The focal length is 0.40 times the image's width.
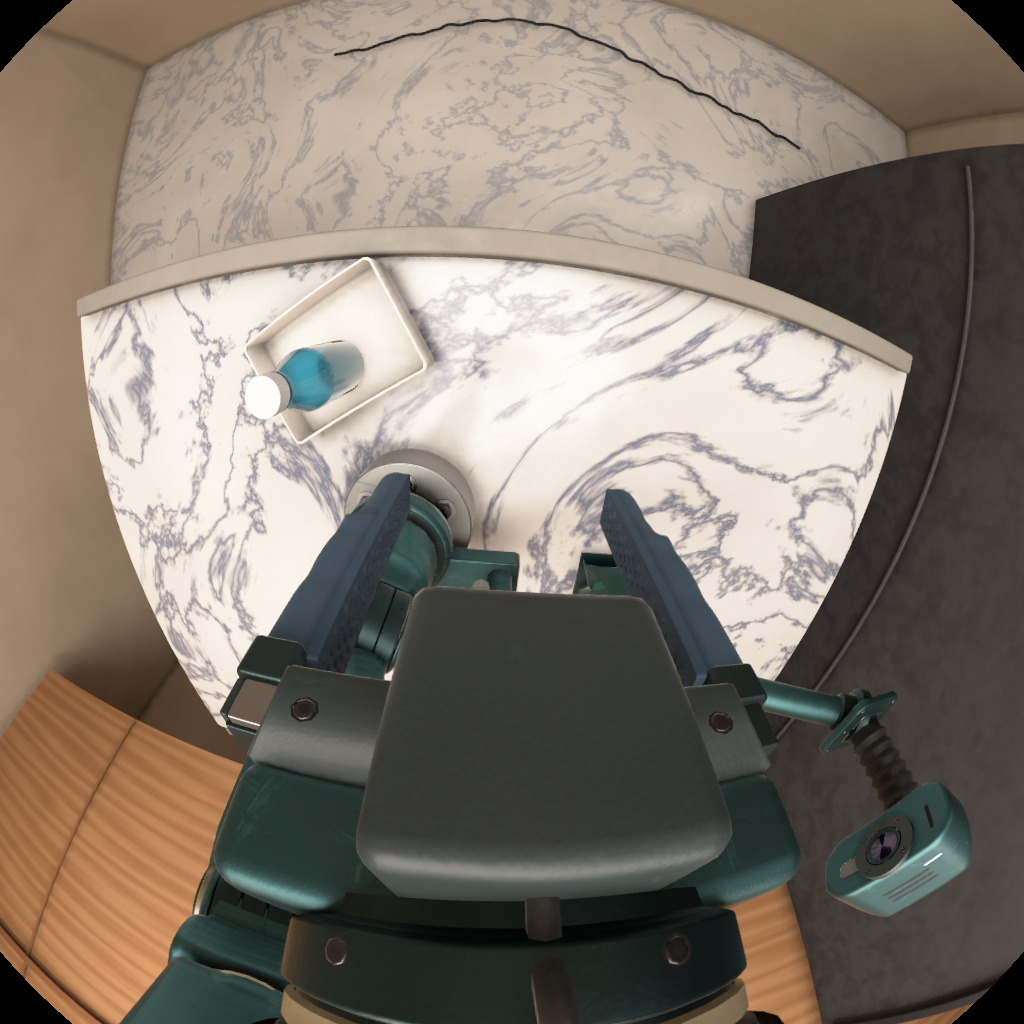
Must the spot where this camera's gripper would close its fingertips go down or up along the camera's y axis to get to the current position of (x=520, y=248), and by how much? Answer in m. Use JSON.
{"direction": "up", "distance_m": 0.242}

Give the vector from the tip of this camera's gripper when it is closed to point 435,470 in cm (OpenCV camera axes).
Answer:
(-7.7, -3.7, 24.4)

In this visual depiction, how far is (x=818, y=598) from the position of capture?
1.854 ft

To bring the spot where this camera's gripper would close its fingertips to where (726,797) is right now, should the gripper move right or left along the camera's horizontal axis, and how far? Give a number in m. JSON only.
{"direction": "right", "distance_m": 0.033}

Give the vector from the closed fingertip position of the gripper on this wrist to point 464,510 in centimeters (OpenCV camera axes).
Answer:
(-4.9, 0.4, 26.2)

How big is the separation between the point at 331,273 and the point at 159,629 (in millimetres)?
2087

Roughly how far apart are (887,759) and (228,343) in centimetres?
75.5

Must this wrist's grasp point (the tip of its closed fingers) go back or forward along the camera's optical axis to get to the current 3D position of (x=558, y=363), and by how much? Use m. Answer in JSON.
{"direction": "forward", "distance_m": 0.235}

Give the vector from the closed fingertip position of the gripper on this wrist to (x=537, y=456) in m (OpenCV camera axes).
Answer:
(0.030, -0.057, 0.283)

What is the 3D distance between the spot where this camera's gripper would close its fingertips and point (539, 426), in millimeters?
283

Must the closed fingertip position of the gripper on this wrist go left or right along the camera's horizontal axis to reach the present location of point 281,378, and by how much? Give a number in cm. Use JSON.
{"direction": "left", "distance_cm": 17.1}

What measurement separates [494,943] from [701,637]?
0.08 metres

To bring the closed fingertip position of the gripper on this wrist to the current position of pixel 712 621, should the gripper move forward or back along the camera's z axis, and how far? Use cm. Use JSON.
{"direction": "back", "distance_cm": 7.5}

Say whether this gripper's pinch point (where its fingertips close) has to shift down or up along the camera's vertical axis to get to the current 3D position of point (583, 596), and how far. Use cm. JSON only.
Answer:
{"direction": "down", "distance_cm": 1.6}

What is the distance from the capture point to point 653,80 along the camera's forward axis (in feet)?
2.23

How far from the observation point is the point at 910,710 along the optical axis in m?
0.39

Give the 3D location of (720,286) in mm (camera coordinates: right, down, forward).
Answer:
(215, -233, 337)

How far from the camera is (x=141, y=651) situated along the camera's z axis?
1283 millimetres

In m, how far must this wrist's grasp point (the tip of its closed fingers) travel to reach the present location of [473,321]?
0.29

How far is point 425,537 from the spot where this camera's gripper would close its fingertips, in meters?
0.22
